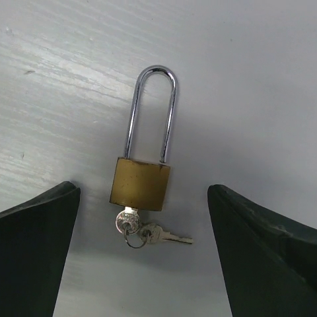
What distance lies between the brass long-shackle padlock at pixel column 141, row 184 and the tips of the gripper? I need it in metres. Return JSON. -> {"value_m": 0.004}
